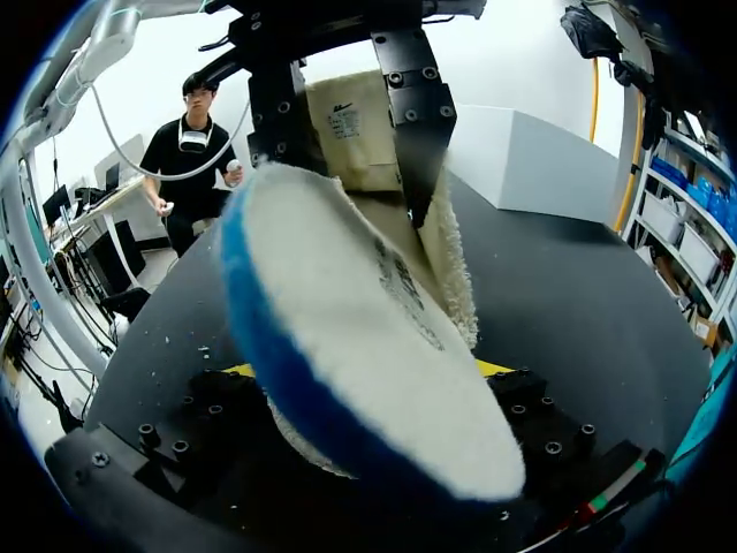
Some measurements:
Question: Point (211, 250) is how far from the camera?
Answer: That's 8.3 inches.

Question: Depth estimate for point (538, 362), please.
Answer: Roughly 4.5 inches.

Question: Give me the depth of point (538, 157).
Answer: It's roughly 9.6 inches from the lens.

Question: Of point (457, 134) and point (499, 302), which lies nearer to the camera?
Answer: That's point (499, 302).

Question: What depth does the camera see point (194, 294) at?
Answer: 6.2 inches.

